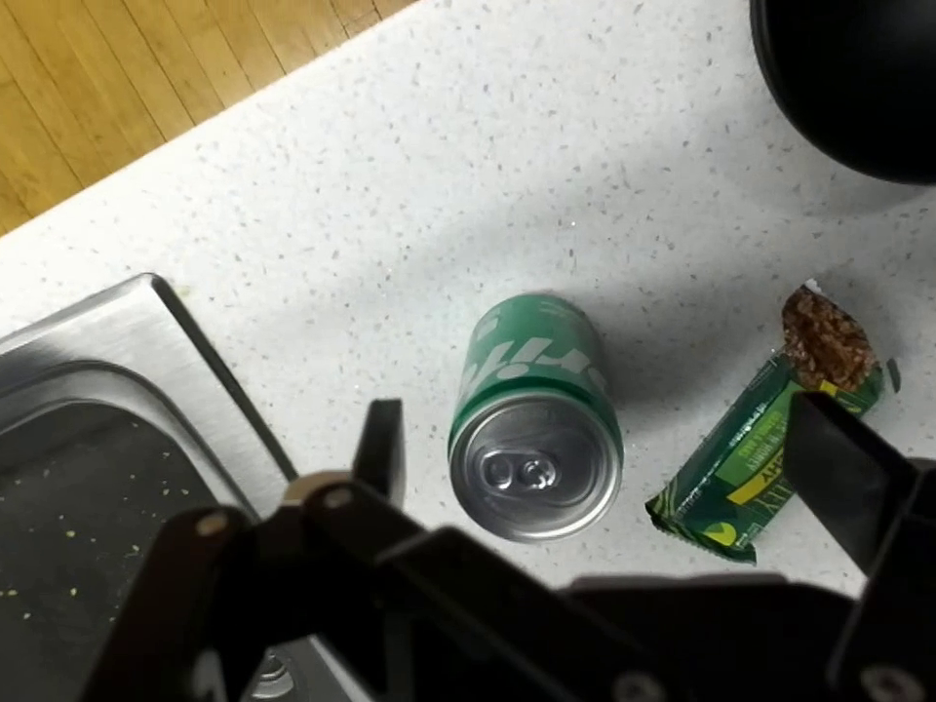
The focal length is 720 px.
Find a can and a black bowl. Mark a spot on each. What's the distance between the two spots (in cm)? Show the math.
Can: at (535, 445), depth ~ 22.5 cm
Black bowl: at (925, 86), depth ~ 25.8 cm
Offset across the image ~ 19.0 cm
Depth offset = 25.8 - 22.5 = 3.3 cm
Total distance = sqrt(offset across the image**2 + depth offset**2) = sqrt(19.0**2 + 3.3**2) = 19.3 cm
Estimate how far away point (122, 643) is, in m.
0.086
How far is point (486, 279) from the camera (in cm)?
31.0
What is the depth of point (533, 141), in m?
0.287
